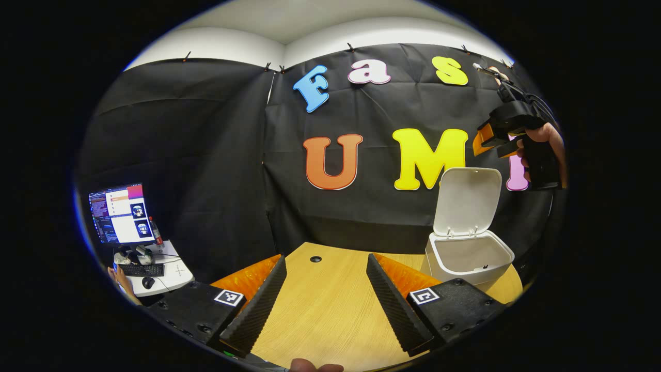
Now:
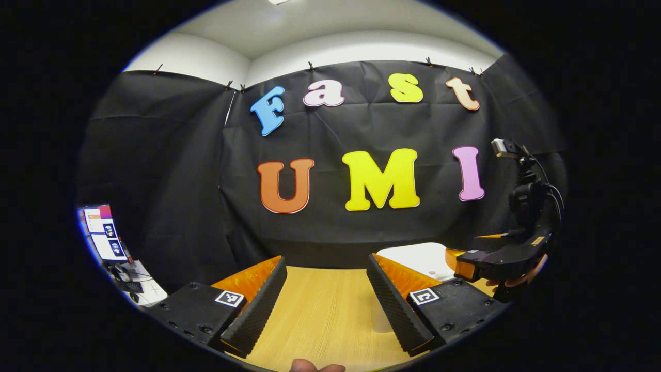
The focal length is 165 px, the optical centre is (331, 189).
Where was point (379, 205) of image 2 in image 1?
[429, 186]
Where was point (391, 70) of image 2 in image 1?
[432, 53]
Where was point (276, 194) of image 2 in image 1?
[321, 169]
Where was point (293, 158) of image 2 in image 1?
[341, 134]
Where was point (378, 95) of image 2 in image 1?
[424, 76]
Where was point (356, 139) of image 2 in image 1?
[406, 116]
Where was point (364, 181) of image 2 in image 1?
[415, 160]
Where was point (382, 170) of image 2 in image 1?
[433, 149]
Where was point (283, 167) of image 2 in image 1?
[330, 142]
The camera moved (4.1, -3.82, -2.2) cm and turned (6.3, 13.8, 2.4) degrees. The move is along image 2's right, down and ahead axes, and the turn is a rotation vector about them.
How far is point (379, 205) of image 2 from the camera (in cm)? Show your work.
In image 1: (429, 186)
Lens distortion: too large to triangulate
Depth by eye ≈ 73.5 cm
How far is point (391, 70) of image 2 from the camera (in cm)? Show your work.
In image 1: (432, 53)
Lens distortion: too large to triangulate
Depth by eye ≈ 67.0 cm
